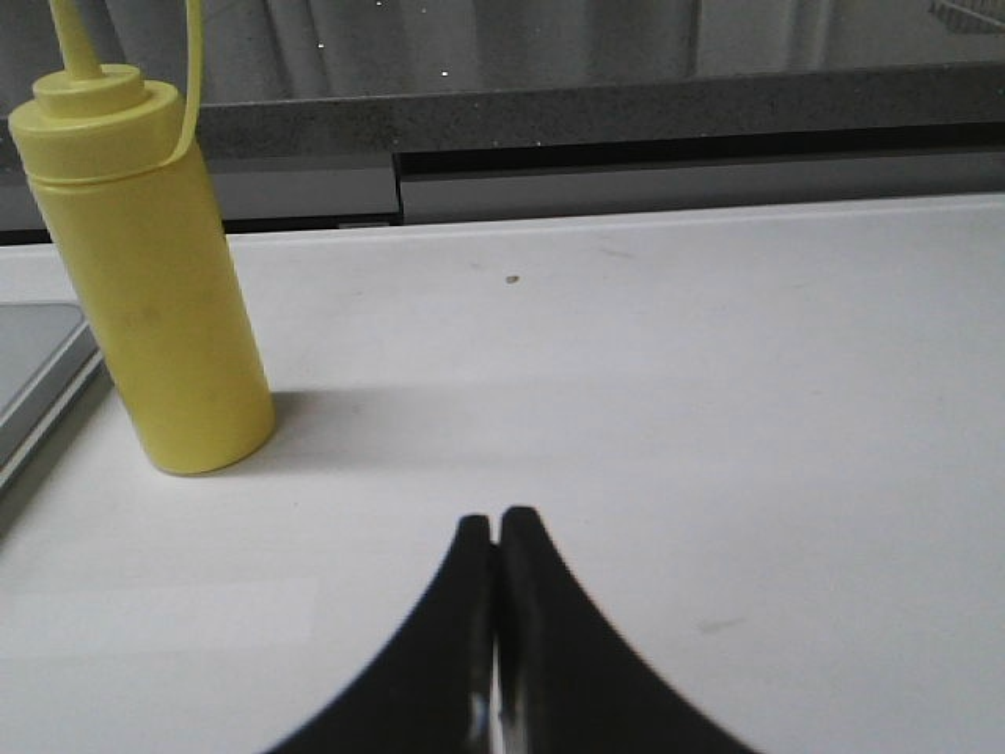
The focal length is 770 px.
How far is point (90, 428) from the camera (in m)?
0.391
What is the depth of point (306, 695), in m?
0.263
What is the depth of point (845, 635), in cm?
27.0
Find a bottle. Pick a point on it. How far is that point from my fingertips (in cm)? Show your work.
Where the fingertips would meet: pixel (517, 571), depth ≈ 11.7 cm
Bottle: pixel (146, 283), depth ≈ 29.6 cm
Ahead = object depth − fingertip depth = 29.6 − 11.7 = 17.9 cm
Right of the fingertips ≈ -13.6 cm
Down from the fingertips ≈ -6.1 cm
Straight-line distance = √(ahead² + right² + down²) = √(17.9² + (-13.6)² + (-6.1)²) = 23.3 cm
